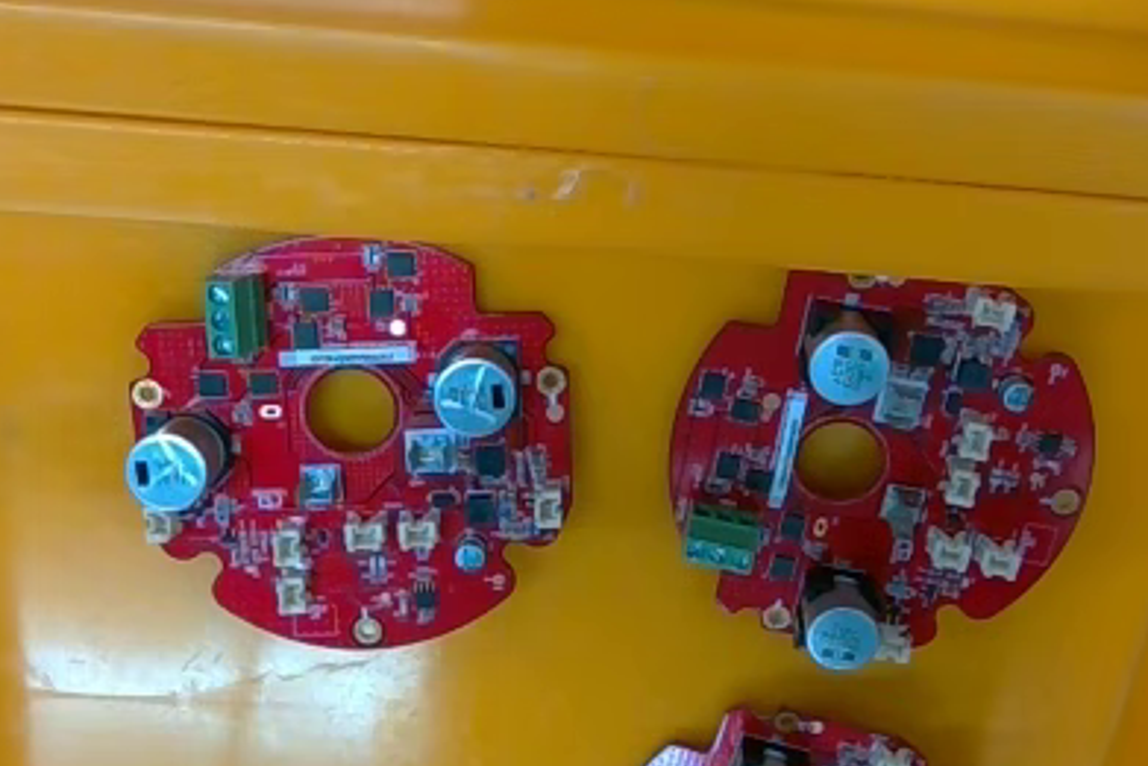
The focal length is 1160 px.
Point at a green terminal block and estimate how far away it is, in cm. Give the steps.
Pixel: (233, 318)
Endpoints: (236, 277), (236, 359)
Apparent span = 359 - 277 = 82 px
Real span: about 1.7 cm
Depth = focal length * real span / apparent span = 1160 * 1.7 / 82 = 24.0 cm
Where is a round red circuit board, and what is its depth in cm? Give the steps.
Pixel: (982, 468)
Endpoints: (672, 438), (1085, 495)
Apparent span = sqrt((1085 - 672)^2 + (495 - 438)^2) = 417 px
Real span: about 9.1 cm
Depth = focal length * real span / apparent span = 1160 * 9.1 / 417 = 25.3 cm
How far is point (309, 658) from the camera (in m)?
0.276
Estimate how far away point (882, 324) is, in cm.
24.1
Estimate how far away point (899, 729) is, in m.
0.293
